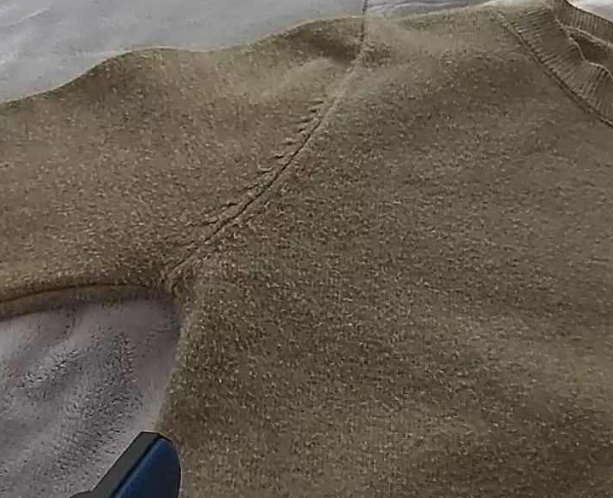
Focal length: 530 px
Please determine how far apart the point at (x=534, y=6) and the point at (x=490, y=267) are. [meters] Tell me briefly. Just about 0.172 meters.
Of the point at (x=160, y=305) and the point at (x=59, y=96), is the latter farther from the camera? yep
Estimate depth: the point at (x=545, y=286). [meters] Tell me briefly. Around 0.180 meters.
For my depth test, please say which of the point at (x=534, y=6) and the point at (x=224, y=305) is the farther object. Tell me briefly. The more distant is the point at (x=534, y=6).
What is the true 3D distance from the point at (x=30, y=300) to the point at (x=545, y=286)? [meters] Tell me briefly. ~0.197 meters
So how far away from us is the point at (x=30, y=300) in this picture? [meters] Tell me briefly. 0.187 meters, roughly.
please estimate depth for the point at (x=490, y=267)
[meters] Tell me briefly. Its depth is about 0.186 meters.
